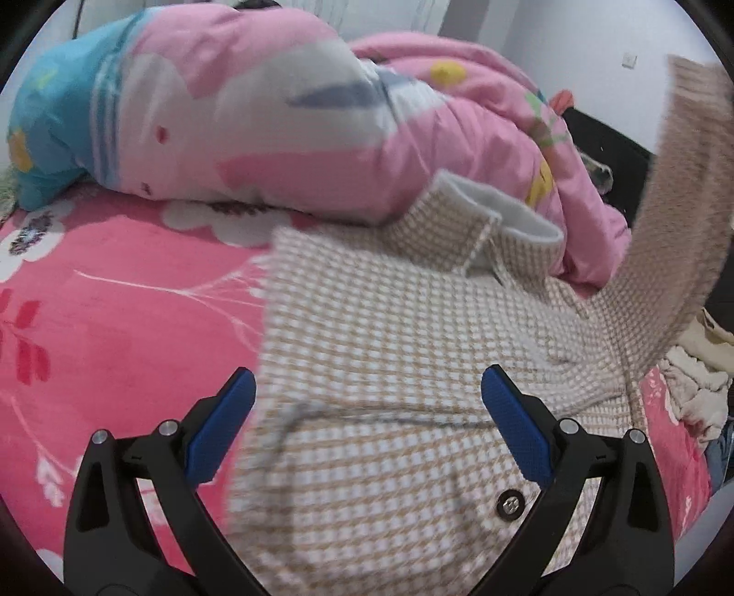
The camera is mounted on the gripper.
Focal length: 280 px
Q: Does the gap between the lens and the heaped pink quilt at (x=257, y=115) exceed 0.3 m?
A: nope
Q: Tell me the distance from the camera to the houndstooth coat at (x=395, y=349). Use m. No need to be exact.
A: around 0.23 m
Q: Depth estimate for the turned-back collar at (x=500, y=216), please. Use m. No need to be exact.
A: around 0.31 m
